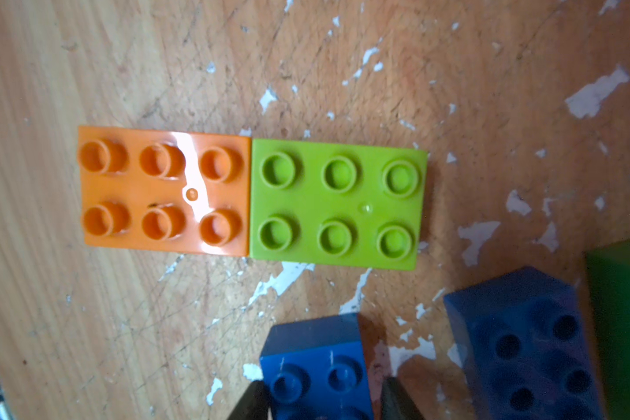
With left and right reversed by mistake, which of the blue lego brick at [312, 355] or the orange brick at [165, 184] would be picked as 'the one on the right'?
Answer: The orange brick.
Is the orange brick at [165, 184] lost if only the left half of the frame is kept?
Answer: No.
